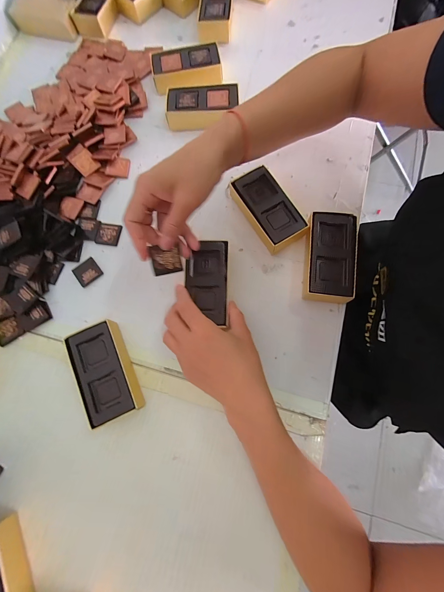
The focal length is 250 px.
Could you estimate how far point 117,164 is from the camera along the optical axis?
0.395m

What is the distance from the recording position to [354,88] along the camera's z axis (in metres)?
0.280

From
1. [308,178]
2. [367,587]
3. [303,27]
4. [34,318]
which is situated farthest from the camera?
[303,27]

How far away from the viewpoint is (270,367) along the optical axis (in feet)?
1.012

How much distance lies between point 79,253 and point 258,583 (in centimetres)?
45.1

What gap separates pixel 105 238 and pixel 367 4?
2.196 feet

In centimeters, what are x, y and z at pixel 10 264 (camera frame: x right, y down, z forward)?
(-30.6, -4.5, 35.8)

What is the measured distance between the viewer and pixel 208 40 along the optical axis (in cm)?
45.6

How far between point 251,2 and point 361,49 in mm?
376

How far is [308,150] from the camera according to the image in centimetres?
38.6

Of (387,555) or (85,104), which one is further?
(85,104)

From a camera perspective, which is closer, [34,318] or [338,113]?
[338,113]

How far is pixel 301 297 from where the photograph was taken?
0.332 m

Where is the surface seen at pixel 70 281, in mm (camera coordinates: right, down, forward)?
(-215, -21, 352)

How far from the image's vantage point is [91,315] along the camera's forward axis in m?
0.338

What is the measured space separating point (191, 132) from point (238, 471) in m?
0.496

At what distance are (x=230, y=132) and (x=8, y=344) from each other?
381mm

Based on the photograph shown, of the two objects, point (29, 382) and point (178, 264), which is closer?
point (178, 264)

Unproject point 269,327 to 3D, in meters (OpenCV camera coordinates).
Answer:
(0.062, 0.041, 0.328)

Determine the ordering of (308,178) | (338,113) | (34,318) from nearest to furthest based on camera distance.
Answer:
(338,113), (34,318), (308,178)

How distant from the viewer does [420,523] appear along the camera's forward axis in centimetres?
85.5

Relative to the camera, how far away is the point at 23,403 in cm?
31.8

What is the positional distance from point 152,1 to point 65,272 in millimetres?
544
